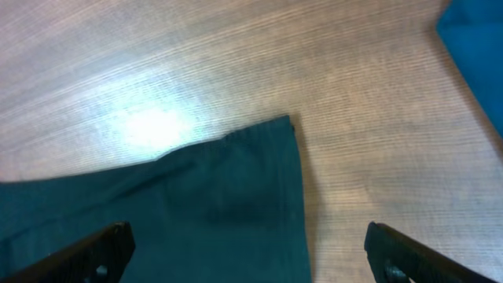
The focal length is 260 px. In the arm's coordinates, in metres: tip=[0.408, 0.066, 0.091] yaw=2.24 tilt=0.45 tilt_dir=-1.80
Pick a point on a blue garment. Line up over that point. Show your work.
Blue garment: at (470, 23)
Spot straight below the gripper: (288, 176)
Error right in the picture ~ 0.102 m
Error up in the picture ~ 0.097 m
Picture right, in the arm's axes = (cos(yaw), sin(yaw)) = (cos(2.24), sin(2.24)) = (-0.620, 0.784)
Picture up, in the arm's axes = (-sin(yaw), cos(yaw)) = (-0.784, -0.620)
Move = error right * picture right + error up * picture up = 0.102 * (-0.620, 0.784) + 0.097 * (-0.784, -0.620) = (-0.139, 0.020) m
Goal = tip + move = (0.408, 0.066) + (-0.139, 0.020) = (0.269, 0.086) m
Distance to move = sqrt((-0.139)**2 + 0.020**2) = 0.140 m
Already lined up (within 0.02 m)? 0.140 >= 0.02, so no
